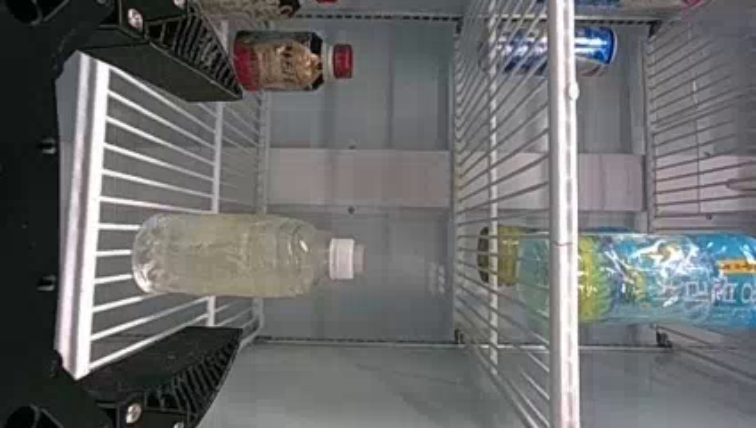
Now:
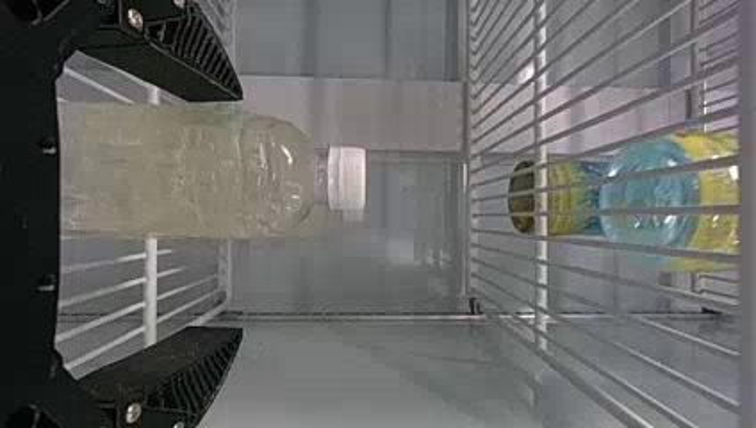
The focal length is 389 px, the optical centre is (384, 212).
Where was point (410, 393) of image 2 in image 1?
[390, 402]
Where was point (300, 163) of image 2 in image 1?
[313, 251]
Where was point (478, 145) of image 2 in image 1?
[463, 203]
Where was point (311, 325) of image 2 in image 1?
[325, 349]
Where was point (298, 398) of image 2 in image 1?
[311, 403]
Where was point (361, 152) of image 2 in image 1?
[350, 243]
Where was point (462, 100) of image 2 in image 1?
[450, 166]
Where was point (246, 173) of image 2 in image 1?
[280, 261]
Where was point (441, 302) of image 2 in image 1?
[431, 332]
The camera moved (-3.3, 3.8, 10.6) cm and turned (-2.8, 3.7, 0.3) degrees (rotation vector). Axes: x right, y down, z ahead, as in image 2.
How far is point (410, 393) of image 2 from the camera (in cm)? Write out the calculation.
Same point in image 1: (390, 402)
Lens distortion: small
Corrected for the turn = (390, 402) rotated by (2.8, -3.7, -0.3) degrees = (366, 379)
Shift in x = 366 − 410 = -44 px
Pixels from centre = 366 − 384 = -18 px
Depth = (focal length × move right − pixels from centre × move ahead) ÷ shift = (389 × (-3.3) − (-18) × 10.6) ÷ (-44) = (-1283.7 − (-190.8)) ÷ (-44) = -1092.9 ÷ (-44) = 24.8 cm
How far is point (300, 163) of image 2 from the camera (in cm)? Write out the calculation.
Same point in image 1: (313, 251)
Lens distortion: small
Corrected for the turn = (313, 251) rotated by (2.8, -3.7, -0.3) degrees = (287, 233)
Shift in y = 233 − 163 = 70 px
Pixels from centre = 233 − 212 = 21 px
Depth = (focal length × move down − pixels from centre × move ahead) ÷ shift = (389 × 3.8 − 21 × 10.6) ÷ 70 = (1478.2 − 222.6) ÷ 70 = 1255.6 ÷ 70 = 17.9 cm
